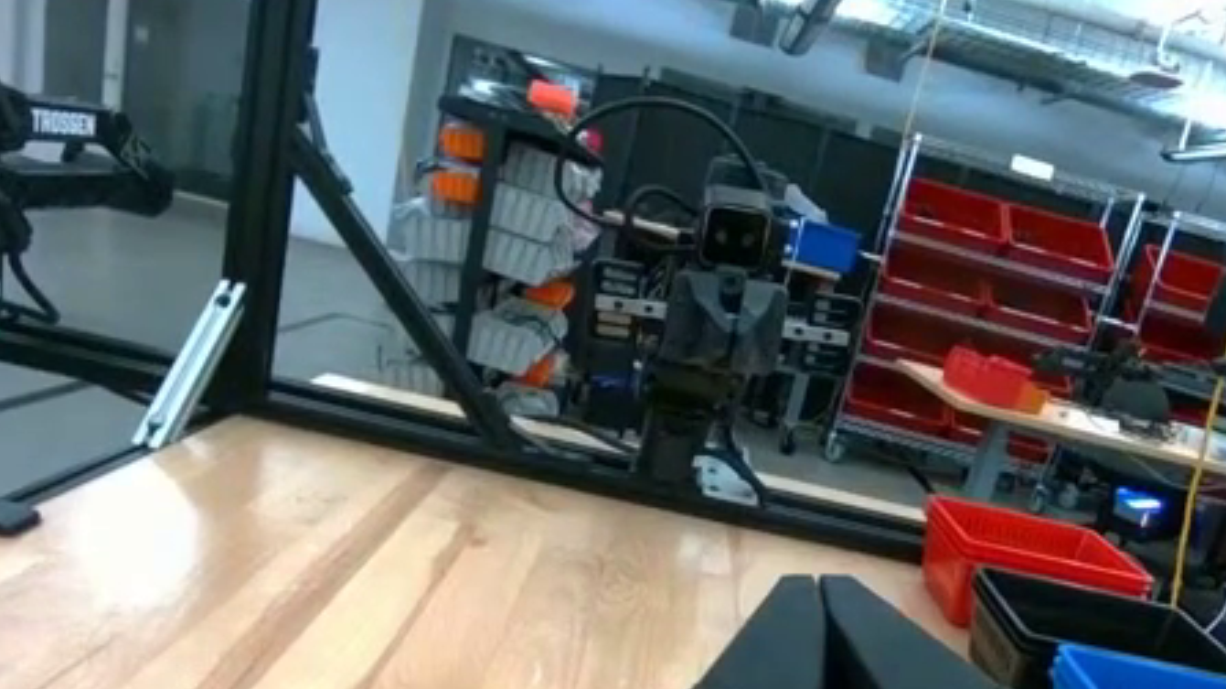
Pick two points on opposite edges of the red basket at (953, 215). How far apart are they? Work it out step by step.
Physical size ≈ 52.2 cm
Edges: (903, 202), (1009, 230)
Size in pixels = √((1009 - 903)² + (230 - 202)²) = 110 px
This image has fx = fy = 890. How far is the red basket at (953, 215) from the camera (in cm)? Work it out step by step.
Depth = focal length · physical size / size in pixels = 890 · 52.2 / 110 = 422.3 cm
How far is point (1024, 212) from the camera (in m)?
4.237
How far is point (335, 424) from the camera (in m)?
0.732
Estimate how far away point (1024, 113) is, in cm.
493.9
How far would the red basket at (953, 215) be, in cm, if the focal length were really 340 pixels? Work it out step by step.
Depth = focal length · physical size / size in pixels = 340 · 52.2 / 110 = 161.3 cm
